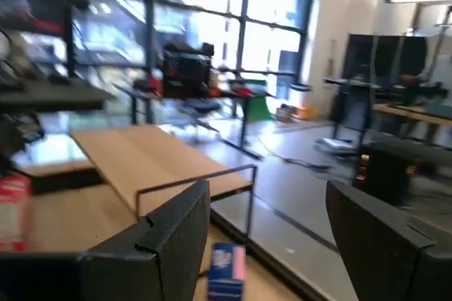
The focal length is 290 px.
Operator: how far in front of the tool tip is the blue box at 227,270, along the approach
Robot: 0.154 metres
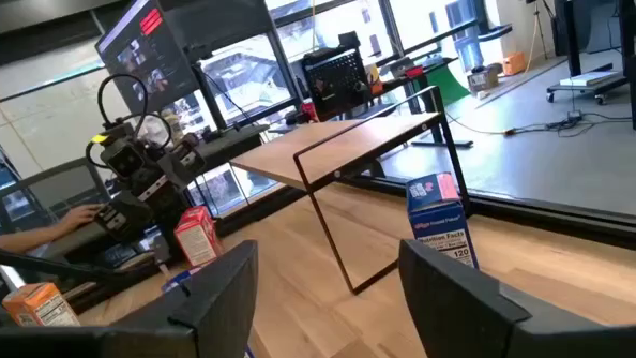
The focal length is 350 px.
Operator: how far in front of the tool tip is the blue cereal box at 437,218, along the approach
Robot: 0.152 metres
